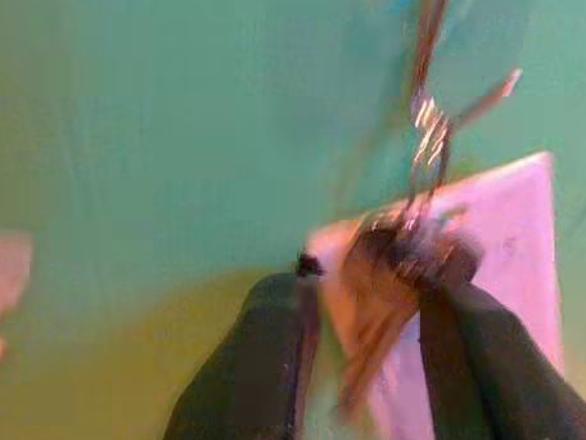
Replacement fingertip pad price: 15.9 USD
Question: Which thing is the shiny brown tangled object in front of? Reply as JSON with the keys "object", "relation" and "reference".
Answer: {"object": "shiny brown tangled object", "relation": "in front of", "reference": "flat pink piece"}

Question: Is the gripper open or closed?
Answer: The gripper is open, with a gap between its two fingers.

Question: Could you estimate how far the point at pixel (401, 261) is from the camera, in mm?
Answer: The point at pixel (401, 261) sits about 104 millimeters away.

Question: How far does the camera sit from the point at (53, 292), in mm?
Answer: The point at (53, 292) sits about 94 millimeters away.

Question: Based on this photo, what's the distance between the point at pixel (401, 261) and the point at (53, 292), in mm?
Answer: Roughly 65 millimeters in a straight line.

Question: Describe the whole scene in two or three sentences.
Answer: A blurry close-up shows two dark gripper fingers reaching in from the bottom edge over a teal green surface with a yellowish area at the lower left. Near the fingertips is a tangled brown and shiny object with thin strands running upward. A flat pink piece lies behind it on the right.

Question: How far back from the lens is the point at (374, 10), in mm?
Answer: It's about 90 millimeters away.

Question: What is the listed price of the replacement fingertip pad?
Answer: 15.9 USD

